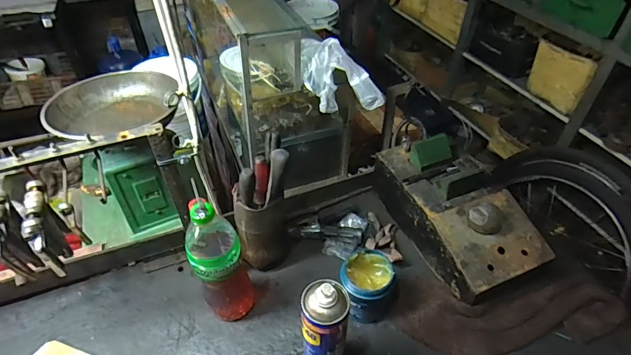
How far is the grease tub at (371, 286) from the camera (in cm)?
70.4
